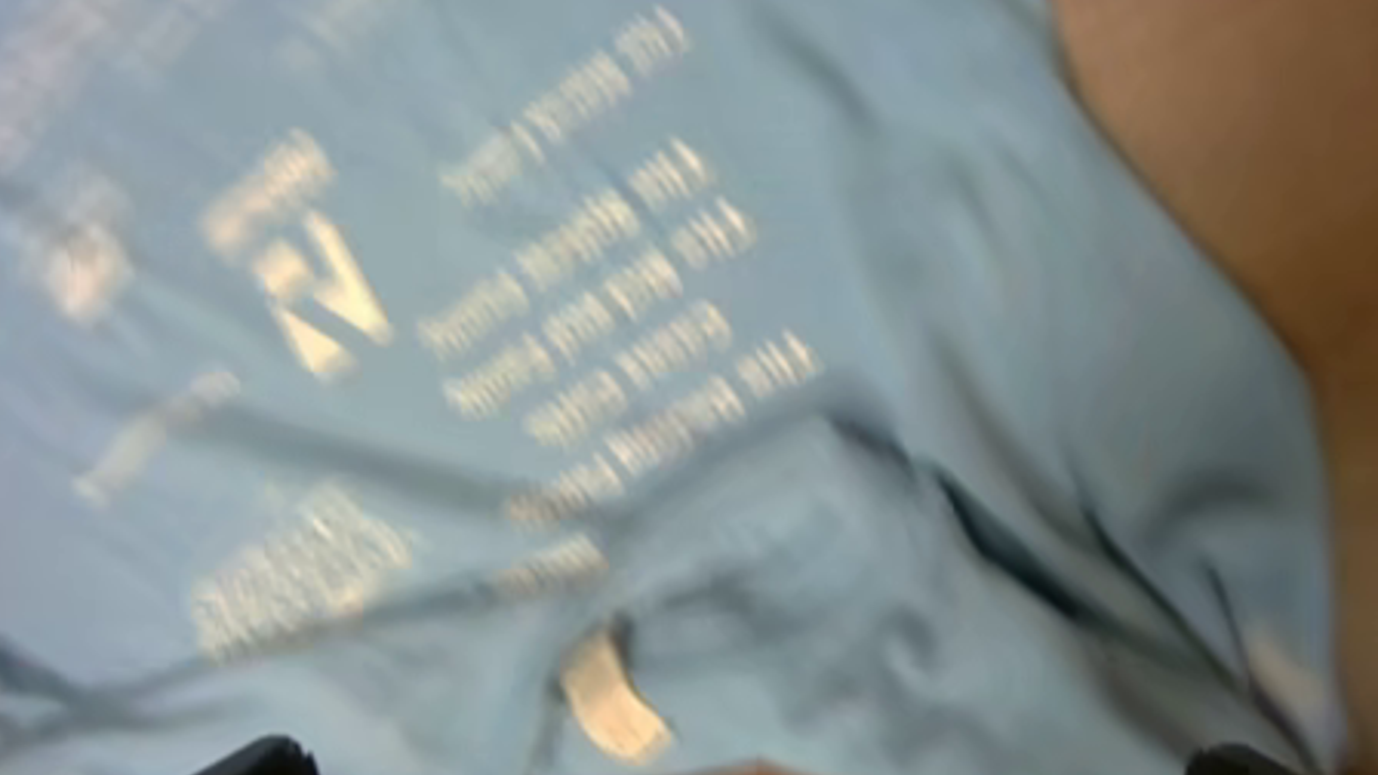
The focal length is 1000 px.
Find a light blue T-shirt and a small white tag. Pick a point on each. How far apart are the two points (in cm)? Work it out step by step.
Light blue T-shirt: pixel (472, 269), depth ≈ 30.1 cm
Small white tag: pixel (622, 727), depth ≈ 29.9 cm
Offset across the image ≈ 14.5 cm
Depth offset = 30.1 - 29.9 = 0.2 cm
Straight-line distance = √(offset across the image² + depth offset²) = √(14.5² + 0.2²) = 14.5 cm
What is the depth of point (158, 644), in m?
0.39
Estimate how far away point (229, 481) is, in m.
0.35
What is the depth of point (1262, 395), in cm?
23.8
